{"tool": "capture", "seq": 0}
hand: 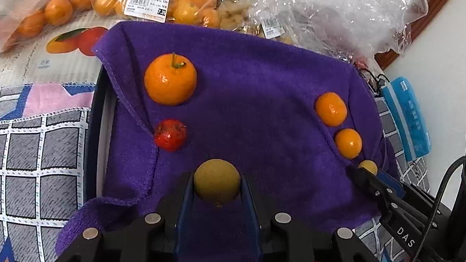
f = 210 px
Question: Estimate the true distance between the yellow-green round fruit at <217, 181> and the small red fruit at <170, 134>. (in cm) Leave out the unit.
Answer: 5.4

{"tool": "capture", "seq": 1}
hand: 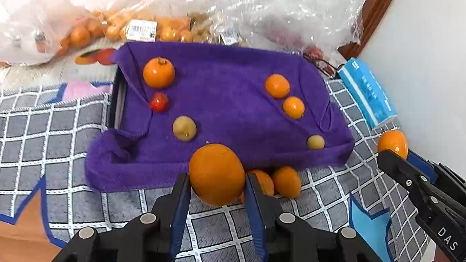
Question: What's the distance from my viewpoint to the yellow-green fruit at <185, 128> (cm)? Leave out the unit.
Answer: 22.7

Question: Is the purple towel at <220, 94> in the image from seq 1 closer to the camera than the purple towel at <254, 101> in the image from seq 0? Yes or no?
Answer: No.

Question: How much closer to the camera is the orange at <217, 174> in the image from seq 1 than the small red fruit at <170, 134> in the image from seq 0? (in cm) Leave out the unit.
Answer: 3.7

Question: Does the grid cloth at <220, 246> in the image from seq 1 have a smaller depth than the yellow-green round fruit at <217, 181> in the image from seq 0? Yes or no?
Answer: No.

